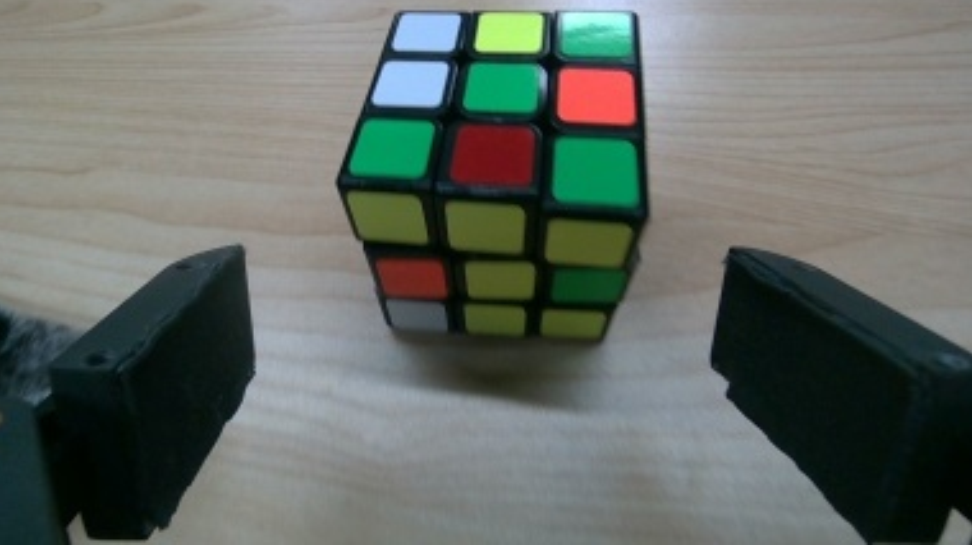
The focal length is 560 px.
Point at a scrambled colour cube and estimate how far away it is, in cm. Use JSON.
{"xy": [492, 172], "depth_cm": 10.5}
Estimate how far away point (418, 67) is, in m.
0.124
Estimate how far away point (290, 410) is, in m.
0.138
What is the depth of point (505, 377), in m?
0.138
